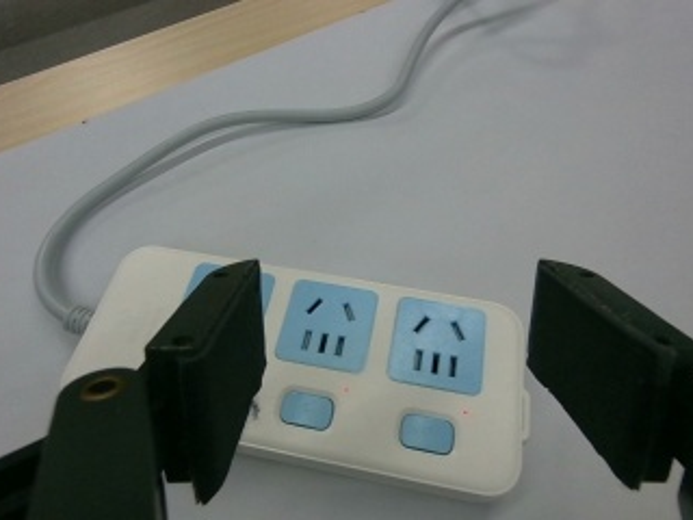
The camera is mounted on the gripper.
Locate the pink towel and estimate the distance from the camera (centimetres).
I can't answer that: there isn't a pink towel in the photo.
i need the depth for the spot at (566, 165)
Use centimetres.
Approximately 26.6cm.
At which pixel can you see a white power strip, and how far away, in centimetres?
(334, 375), 17.1cm
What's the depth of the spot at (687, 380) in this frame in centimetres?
Approximately 6.7cm.
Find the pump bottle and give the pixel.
I don't see the pump bottle anywhere in the frame.
